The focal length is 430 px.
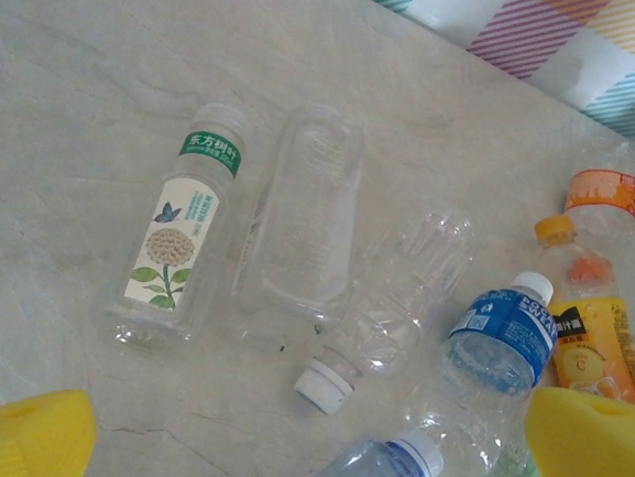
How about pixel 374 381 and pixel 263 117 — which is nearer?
pixel 374 381

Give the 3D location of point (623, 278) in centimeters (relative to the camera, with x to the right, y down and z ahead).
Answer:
(31.5, 4.1, 44.8)

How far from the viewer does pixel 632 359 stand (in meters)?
0.319

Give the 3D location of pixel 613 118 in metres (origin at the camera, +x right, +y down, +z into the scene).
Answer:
(0.375, -0.152, 0.556)

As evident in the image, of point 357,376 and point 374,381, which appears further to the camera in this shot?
point 374,381

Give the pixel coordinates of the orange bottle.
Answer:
(588, 364)

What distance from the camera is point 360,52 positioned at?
1.438 ft

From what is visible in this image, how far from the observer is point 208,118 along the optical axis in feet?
0.930

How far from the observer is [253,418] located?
26.1 centimetres

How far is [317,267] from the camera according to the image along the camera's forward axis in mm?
225

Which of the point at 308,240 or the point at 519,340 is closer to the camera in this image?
the point at 308,240

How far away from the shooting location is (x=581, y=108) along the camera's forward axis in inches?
21.81

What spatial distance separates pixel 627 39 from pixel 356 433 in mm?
499

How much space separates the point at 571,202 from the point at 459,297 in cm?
17.7

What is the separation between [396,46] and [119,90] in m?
0.289

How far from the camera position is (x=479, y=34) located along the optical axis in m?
0.501

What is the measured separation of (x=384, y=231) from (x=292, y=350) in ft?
0.424

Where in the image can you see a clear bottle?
(186,242)

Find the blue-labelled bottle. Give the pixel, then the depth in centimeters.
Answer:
[500,342], 28.3 centimeters

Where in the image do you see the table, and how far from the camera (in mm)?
[70, 72], 311 mm

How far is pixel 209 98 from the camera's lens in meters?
0.347
